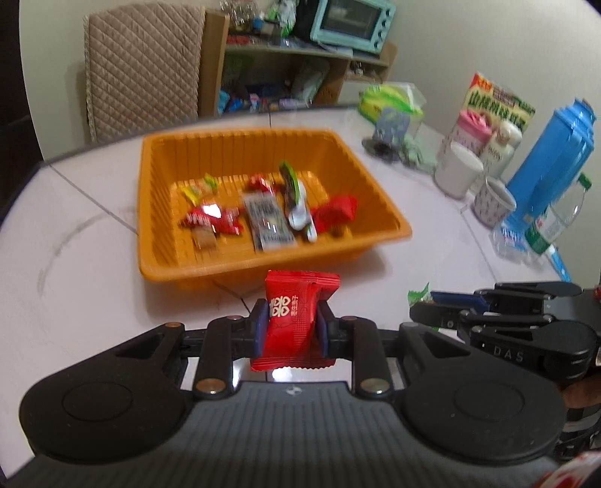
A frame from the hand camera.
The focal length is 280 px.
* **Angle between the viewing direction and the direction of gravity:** 41 degrees
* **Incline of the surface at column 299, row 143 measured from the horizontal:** 74 degrees
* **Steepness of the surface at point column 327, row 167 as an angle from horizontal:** 76 degrees
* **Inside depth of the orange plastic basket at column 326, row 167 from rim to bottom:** 6.5 centimetres
